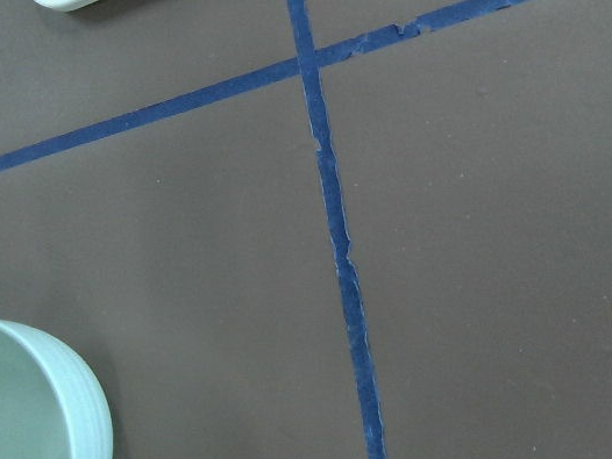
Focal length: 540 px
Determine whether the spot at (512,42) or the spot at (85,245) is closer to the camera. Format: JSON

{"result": "spot at (512,42)"}

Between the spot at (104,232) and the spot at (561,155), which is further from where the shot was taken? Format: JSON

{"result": "spot at (104,232)"}

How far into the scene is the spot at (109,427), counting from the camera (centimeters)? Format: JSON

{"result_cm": 28.6}

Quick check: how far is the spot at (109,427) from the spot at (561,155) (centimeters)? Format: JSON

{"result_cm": 25.9}

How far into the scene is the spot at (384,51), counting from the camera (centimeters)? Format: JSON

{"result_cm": 26.5}

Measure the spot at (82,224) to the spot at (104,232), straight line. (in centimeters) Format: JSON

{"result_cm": 1.7}

